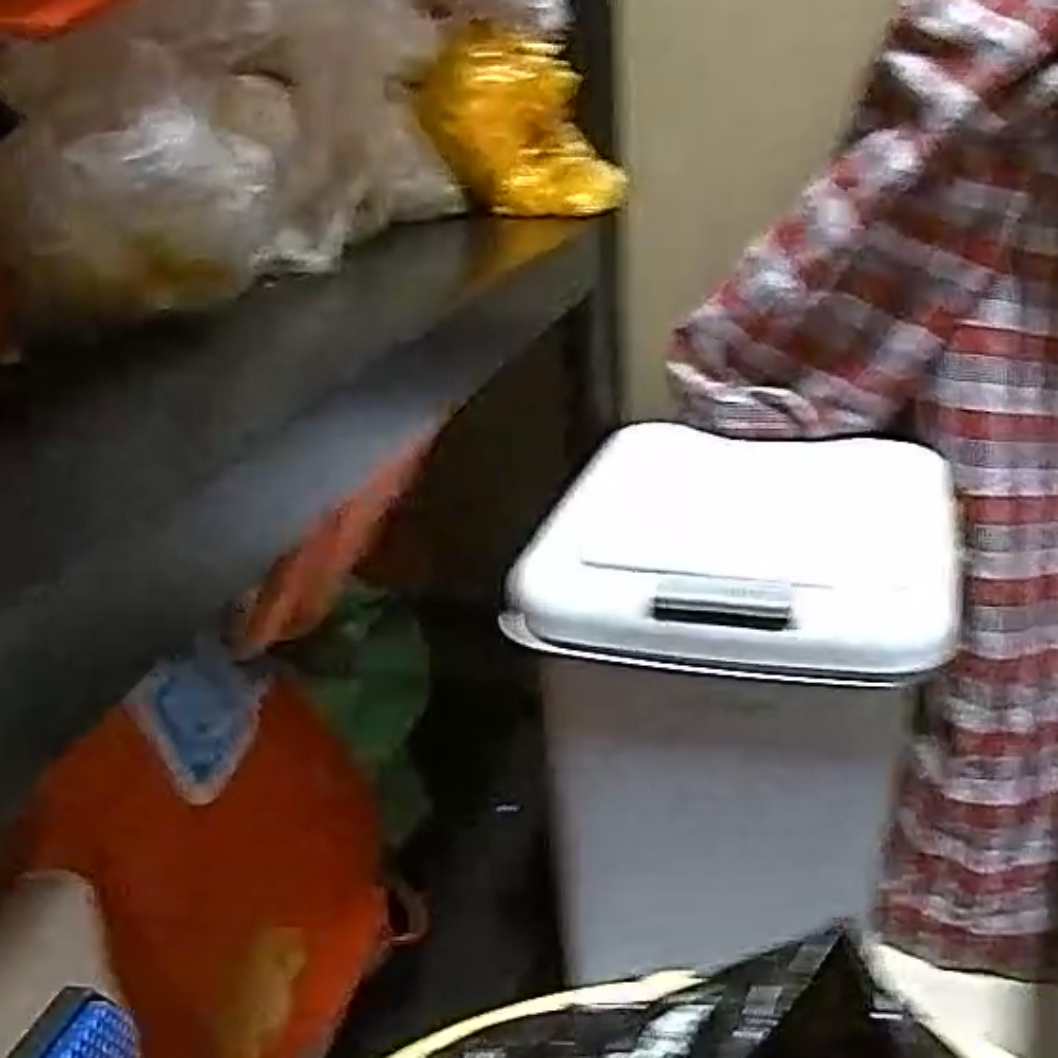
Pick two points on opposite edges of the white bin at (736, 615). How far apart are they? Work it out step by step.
Actual size ≈ 17.7 cm
Opposite edges: (545, 711), (937, 666)
Apparent size = sqrt((937 - 545)^2 + (711 - 666)^2) = 395 px
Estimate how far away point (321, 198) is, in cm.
50.6
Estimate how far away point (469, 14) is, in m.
0.574
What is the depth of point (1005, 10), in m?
0.500
